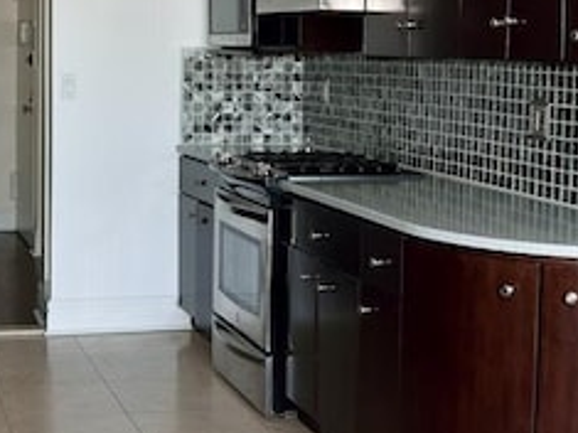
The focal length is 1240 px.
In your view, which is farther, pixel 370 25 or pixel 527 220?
pixel 370 25

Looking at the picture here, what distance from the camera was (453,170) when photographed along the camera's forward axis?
4679 millimetres

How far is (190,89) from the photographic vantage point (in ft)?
19.3

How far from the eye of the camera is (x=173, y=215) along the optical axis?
5908 millimetres

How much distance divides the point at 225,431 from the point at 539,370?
4.87 ft

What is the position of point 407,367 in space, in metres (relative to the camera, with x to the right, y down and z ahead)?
(0.33, 0.43, 3.70)

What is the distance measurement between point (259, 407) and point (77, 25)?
2.07 m

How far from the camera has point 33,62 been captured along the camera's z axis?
8.12m

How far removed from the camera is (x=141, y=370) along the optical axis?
17.1ft

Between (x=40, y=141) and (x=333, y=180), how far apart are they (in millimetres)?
2004

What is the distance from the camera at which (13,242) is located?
27.6ft

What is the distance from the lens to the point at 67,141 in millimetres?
5706

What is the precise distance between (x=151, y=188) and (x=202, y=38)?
76cm

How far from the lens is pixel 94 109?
574 centimetres

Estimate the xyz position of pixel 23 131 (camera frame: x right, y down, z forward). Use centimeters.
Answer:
(-191, -60, 877)

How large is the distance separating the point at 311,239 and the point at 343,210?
1.12 ft

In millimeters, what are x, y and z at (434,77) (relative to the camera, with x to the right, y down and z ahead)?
(547, -532, 4799)

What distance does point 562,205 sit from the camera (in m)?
3.98

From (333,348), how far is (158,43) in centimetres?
218
